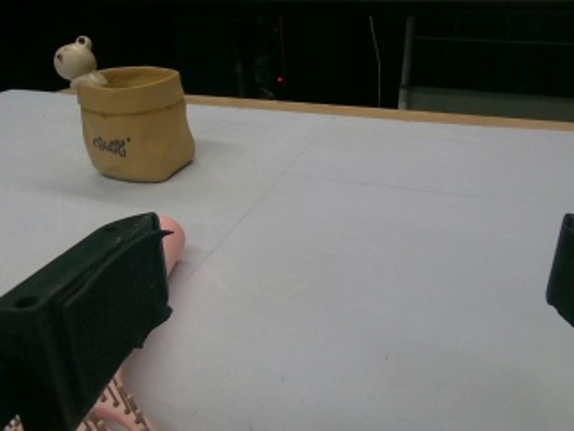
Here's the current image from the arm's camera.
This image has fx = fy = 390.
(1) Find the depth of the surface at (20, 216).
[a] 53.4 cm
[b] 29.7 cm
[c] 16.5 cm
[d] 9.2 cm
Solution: b
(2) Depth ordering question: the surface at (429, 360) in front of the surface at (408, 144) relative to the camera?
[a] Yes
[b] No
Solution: a
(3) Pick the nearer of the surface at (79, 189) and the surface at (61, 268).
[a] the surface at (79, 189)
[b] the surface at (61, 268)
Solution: b
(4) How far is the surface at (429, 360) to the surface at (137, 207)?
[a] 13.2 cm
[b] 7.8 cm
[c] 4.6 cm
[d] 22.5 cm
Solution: d
